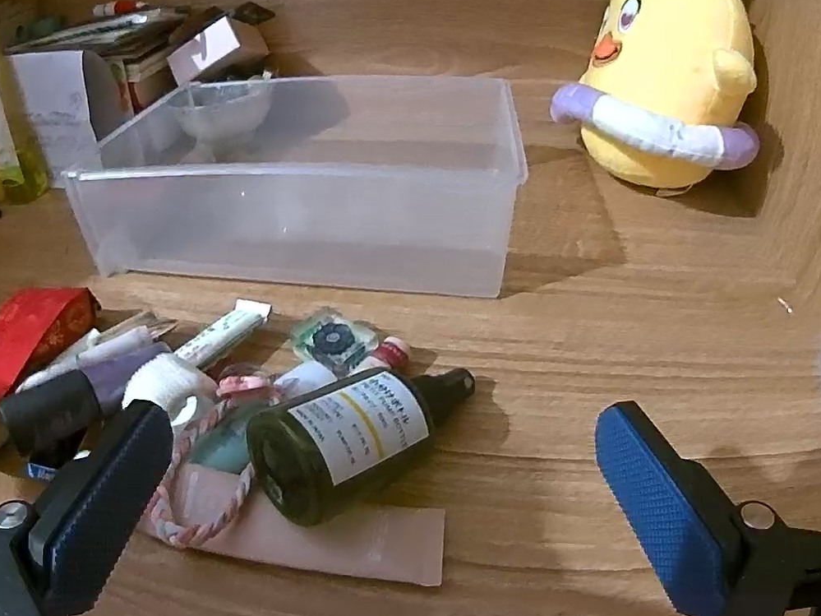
<question>If this image were mirrored left-to-right, would the dark bottle at [333, 445] then be to the right or left of the yellow chick plush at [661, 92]?</question>
<answer>right</answer>
<question>In the OpenGL convention, where the camera looks down the negative z axis, which object has a z value nearer to zero, the red pouch or the dark bottle at [333, 445]?</question>
<answer>the dark bottle</answer>
<question>To list the dark bottle at [333, 445] after the yellow chick plush when naming things across the image from one edge to the other, which edge, left or right, do you begin at?</question>
<answer>right</answer>
<question>Sorting detections by x descending, would the red pouch come before or after an object sitting exactly at the image centre?</question>
<answer>after</answer>
<question>To tow the red pouch toward the nearer side edge of the picture, do you pull it left?</question>
<answer>yes</answer>
